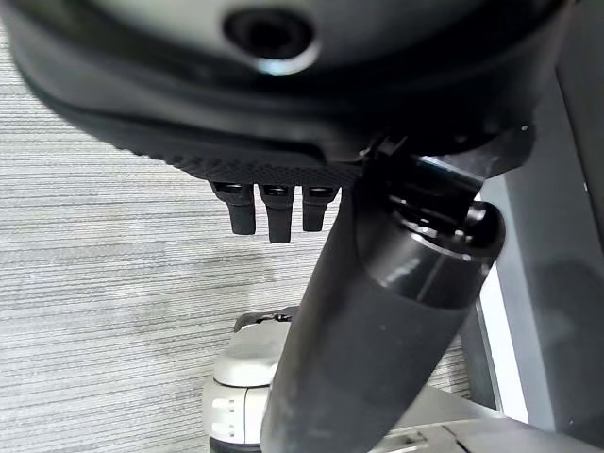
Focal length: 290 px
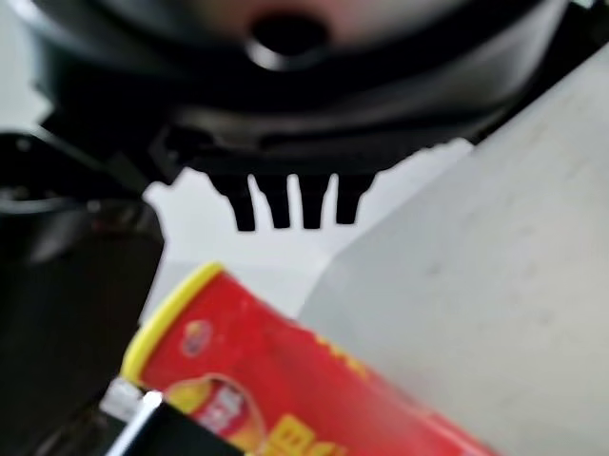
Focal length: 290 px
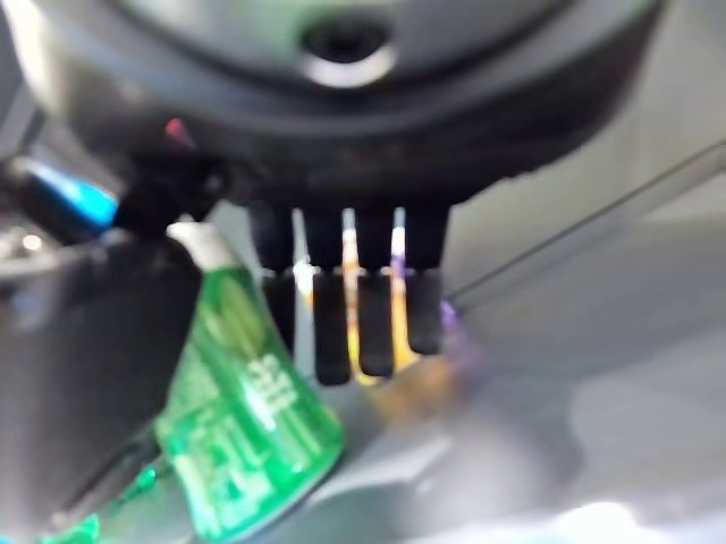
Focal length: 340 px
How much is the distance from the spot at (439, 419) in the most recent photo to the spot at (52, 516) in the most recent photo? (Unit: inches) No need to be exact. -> 4
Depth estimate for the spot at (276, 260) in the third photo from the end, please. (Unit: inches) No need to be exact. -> 24
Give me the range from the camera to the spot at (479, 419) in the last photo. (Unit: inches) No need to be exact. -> 4
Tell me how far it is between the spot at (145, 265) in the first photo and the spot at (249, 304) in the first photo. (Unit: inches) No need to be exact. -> 8
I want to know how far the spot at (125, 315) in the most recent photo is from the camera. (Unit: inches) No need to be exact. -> 2
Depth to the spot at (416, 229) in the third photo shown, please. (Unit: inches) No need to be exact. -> 4
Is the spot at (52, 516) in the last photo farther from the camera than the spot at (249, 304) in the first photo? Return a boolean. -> False
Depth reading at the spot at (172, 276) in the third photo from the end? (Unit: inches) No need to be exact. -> 22
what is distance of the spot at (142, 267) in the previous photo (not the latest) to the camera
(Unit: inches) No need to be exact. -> 3
